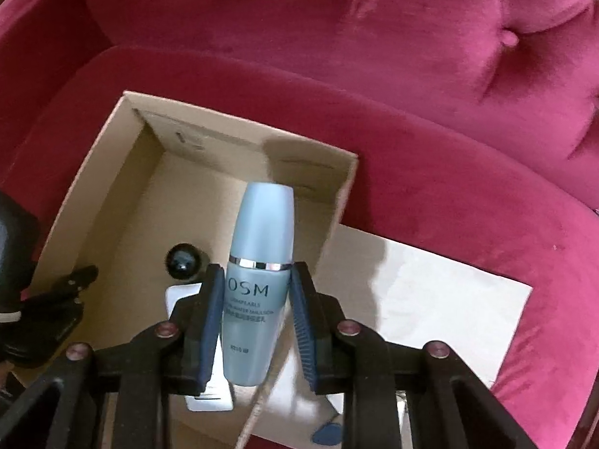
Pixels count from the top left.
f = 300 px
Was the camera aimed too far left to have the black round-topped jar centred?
no
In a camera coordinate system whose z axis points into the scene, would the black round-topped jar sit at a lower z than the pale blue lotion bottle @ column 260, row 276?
no
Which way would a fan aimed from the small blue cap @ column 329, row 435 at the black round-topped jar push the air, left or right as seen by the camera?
left
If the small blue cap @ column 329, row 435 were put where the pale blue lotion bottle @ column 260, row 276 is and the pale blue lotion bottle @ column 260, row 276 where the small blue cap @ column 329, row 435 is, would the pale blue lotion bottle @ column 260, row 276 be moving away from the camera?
yes
